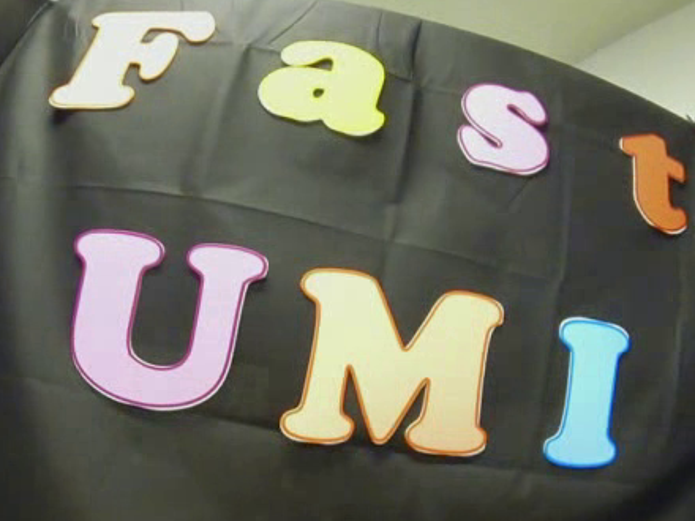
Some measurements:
(1) Is the camera more than 0.31 meters away from the surface at (x=529, y=447)?
Solution: yep
(2) Estimate depth: the surface at (x=454, y=412). A rough figure will do.
Solution: 0.75 meters
(3) The surface at (x=48, y=44) and the surface at (x=210, y=278): distance? A rough figure will do.
Solution: 0.65 meters
(4) Find the real distance, not the image one, between the surface at (x=441, y=341) and the surface at (x=529, y=447). A rough figure will do.
Solution: 0.27 meters
(5) How much extra depth does the surface at (x=288, y=71) have over the surface at (x=210, y=278)? A rough figure will do.
Solution: 0.14 meters
(6) Say the depth of the surface at (x=602, y=376). A rough figure will do.
Solution: 0.79 meters
(7) How far does the surface at (x=48, y=44) lie from the point of view of this shot? A rough figure will do.
Solution: 0.77 meters
(8) From where this photo was taken, how far away is the surface at (x=441, y=341)? A rough figure will do.
Solution: 0.76 meters
